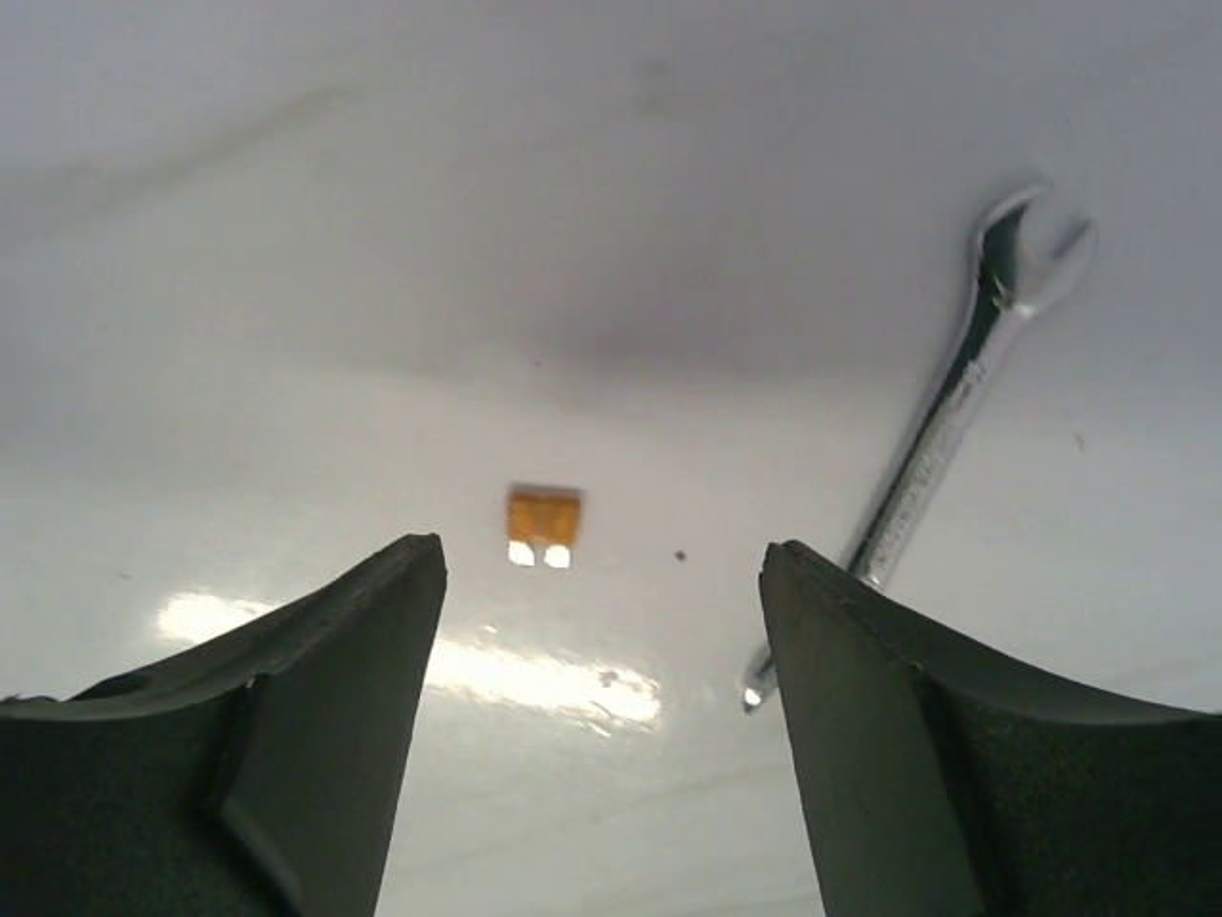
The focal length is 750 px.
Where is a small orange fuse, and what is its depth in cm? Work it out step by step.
Location: (541, 514)
Opposite edges: (507, 523), (577, 530)
Span in pixels = √((577 - 507)² + (530 - 523)²) = 70 px
True span ≈ 1.9 cm
Distance = focal length · true span / span in pixels = 750 · 1.9 / 70 = 20.4 cm
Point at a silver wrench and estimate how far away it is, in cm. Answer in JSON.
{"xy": [1020, 281], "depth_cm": 18.4}
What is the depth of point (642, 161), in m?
0.176
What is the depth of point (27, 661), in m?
0.204
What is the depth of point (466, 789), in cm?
22.1
